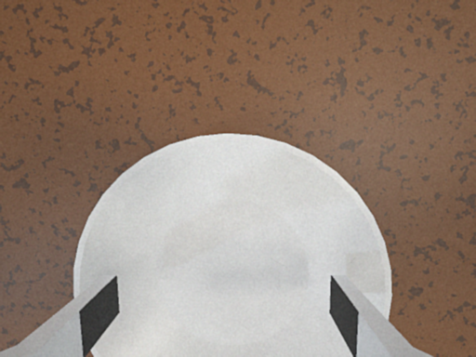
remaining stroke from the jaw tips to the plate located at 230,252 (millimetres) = 22
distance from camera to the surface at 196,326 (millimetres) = 143
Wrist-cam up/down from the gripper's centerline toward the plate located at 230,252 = up
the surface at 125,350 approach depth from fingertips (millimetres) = 8
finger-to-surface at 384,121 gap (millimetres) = 127
